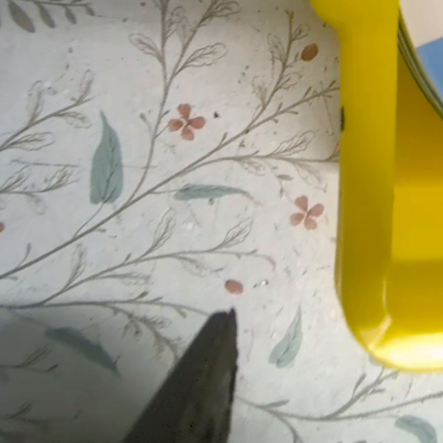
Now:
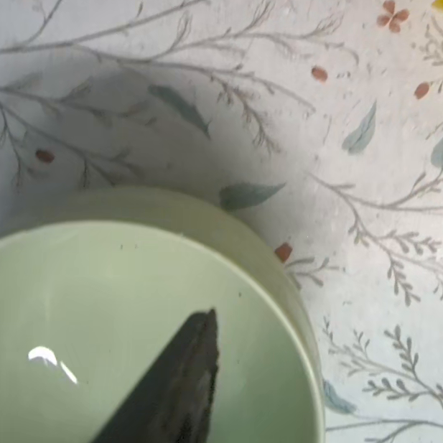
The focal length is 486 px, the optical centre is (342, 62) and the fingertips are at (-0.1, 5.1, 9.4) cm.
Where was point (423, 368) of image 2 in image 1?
out of view
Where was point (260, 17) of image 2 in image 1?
[162, 237]
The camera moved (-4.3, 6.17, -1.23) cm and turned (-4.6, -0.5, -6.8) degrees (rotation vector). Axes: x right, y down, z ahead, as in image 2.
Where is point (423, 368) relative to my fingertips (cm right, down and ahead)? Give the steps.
Same point in image 1: out of view, so can't triangulate
Estimated depth ≈ 25.1 cm
Right of the camera ≈ 4.2 cm
Down from the camera ≈ 14.8 cm
From the fingertips = (right, down, depth) − fingertips = (4.2, 14.8, 25.1) − (-0.1, 5.1, 9.4) = (4.3, 9.7, 15.7) cm
Is that point where the fingertips would close? no
